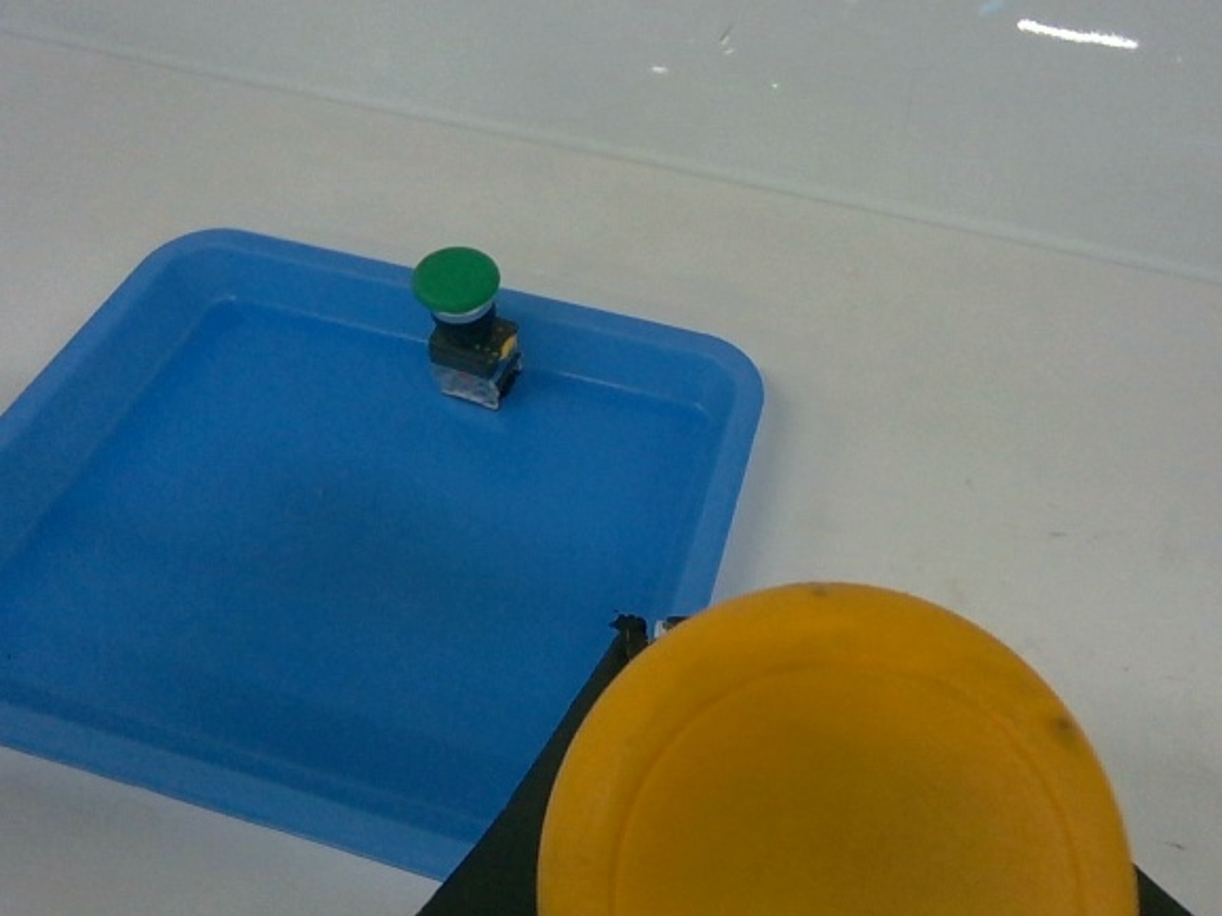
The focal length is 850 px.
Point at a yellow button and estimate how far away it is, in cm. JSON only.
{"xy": [834, 813], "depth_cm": 6.4}
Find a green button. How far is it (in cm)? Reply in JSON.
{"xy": [463, 321], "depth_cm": 37.2}
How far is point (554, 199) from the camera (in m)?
0.518
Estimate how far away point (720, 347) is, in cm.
41.2
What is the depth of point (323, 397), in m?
0.422
